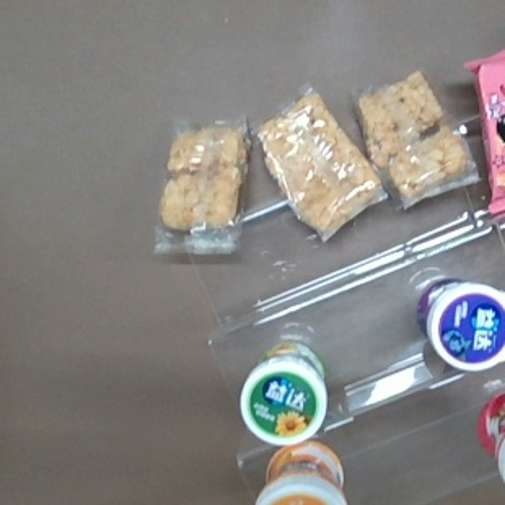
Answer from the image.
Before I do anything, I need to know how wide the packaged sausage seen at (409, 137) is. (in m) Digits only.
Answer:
0.067
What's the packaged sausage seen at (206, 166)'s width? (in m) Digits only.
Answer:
0.062
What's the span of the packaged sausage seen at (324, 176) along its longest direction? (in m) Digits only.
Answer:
0.106
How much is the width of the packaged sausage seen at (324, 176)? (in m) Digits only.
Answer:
0.070
